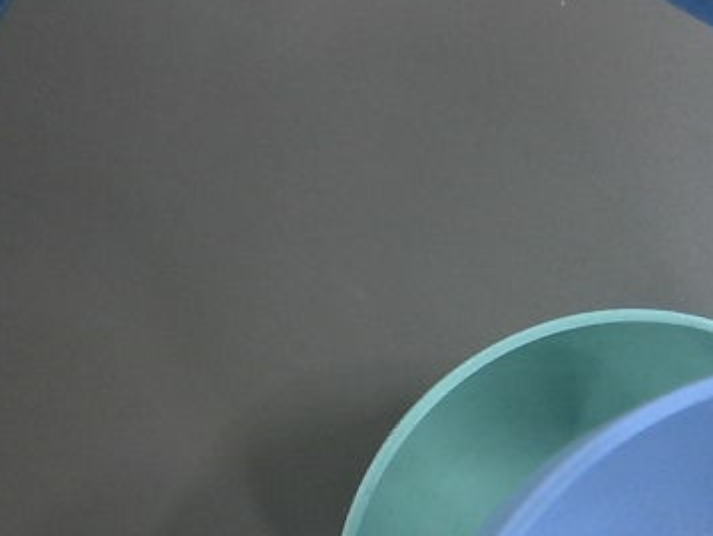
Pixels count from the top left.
- what depth is the surface at x=596, y=238 at
Answer in cm. Reply in plain English.
- The depth of the surface at x=596, y=238 is 29.9 cm.
- Estimate how far from the lens the surface at x=502, y=264 is. Answer in cm. Reply in plain English.
- In camera coordinates, the surface at x=502, y=264 has a depth of 29.5 cm.
- What is the distance between the camera and the surface at x=496, y=194? Answer in cm. Reply in plain English.
- The camera sees the surface at x=496, y=194 at a depth of 29.6 cm.
- distance camera the surface at x=18, y=108
Answer in cm. Reply in plain English.
- Looking through the camera, the surface at x=18, y=108 is about 28.0 cm away.
- Quick one: depth of the surface at x=50, y=359? Answer in cm. Reply in plain English.
- Seen from the camera, the surface at x=50, y=359 lies at a depth of 27.8 cm.
